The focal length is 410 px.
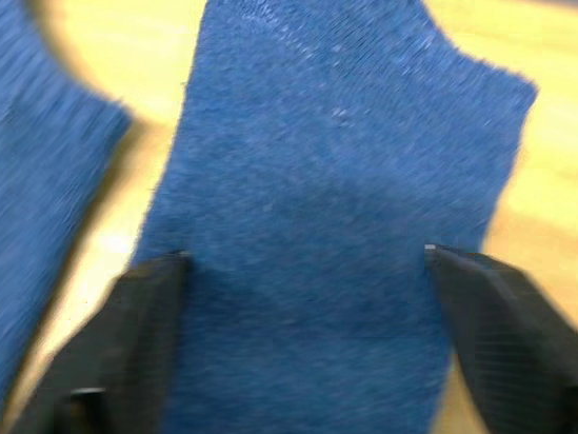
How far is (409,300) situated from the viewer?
0.334 feet

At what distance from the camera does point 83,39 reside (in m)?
0.115

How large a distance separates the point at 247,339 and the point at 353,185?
0.046 meters

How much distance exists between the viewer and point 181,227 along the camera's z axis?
10.1cm

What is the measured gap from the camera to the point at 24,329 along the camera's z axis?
3.66 inches

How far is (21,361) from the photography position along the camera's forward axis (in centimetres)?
9.2

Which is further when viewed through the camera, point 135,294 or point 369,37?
point 369,37

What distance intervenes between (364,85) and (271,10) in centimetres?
3.4

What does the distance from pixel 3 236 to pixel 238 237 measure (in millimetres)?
57

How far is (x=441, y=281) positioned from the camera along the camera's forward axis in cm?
9.3

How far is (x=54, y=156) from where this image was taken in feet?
0.332

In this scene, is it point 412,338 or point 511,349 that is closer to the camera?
point 511,349

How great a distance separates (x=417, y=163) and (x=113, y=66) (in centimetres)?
8.9

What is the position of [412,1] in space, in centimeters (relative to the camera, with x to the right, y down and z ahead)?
(3.5, -6.2, 11.8)

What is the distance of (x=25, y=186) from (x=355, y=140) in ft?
0.281

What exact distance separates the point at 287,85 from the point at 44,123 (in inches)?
2.55

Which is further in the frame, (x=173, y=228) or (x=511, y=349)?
(x=173, y=228)

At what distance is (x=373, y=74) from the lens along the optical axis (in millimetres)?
113

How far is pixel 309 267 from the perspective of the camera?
0.332 ft

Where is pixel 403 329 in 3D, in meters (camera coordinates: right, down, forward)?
(0.028, 0.027, 0.101)

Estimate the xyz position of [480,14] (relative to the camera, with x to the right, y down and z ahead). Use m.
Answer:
(0.056, -0.059, 0.120)
